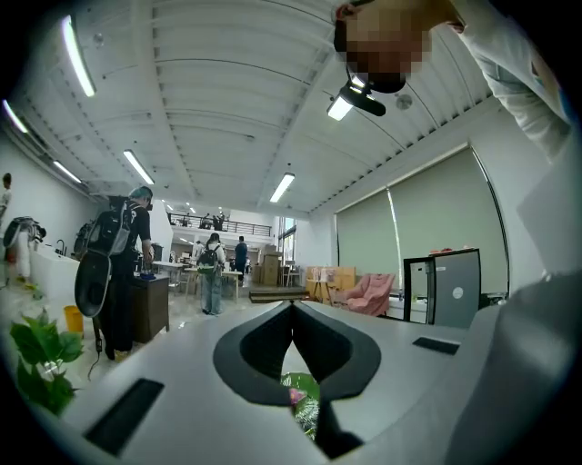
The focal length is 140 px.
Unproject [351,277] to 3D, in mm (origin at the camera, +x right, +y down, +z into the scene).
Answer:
(1390, 975, 2898)

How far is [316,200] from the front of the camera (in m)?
3.950

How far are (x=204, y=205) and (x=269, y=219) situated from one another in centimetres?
241.7

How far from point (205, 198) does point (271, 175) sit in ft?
7.534

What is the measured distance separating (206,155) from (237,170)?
2.268 ft

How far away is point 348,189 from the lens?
10.449 ft

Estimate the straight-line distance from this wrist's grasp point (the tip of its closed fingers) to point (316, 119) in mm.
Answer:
2203

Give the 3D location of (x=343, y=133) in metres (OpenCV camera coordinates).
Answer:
(0.803, -1.537, 1.729)

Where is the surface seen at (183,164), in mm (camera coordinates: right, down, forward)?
(-2198, -1442, 2244)

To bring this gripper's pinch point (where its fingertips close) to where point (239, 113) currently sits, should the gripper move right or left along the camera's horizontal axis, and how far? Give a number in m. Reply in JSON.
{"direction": "left", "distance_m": 0.687}

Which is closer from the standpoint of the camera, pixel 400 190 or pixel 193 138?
pixel 193 138

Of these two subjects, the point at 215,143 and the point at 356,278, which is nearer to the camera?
the point at 215,143

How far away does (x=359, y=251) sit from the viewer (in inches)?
122.66

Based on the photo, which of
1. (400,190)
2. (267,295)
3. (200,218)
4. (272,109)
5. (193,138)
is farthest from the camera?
(200,218)

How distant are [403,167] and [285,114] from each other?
7.205ft

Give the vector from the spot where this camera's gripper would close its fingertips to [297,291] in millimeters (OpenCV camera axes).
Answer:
(229, 1672, 3905)

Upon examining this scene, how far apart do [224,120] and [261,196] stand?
216.1cm

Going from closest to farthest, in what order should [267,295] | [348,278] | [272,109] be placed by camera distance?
1. [272,109]
2. [348,278]
3. [267,295]

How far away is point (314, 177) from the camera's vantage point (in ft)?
9.533

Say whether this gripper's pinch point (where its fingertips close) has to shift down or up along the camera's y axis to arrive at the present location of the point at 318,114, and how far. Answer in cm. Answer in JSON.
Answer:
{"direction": "up", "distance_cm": 165.3}

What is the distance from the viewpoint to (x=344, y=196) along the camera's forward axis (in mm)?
3341

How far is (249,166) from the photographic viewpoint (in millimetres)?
2561

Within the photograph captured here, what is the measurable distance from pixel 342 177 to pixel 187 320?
3.956 metres

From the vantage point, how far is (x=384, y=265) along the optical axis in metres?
2.492

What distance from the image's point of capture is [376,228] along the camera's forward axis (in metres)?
2.721

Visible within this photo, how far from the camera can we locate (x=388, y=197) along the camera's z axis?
8.088ft
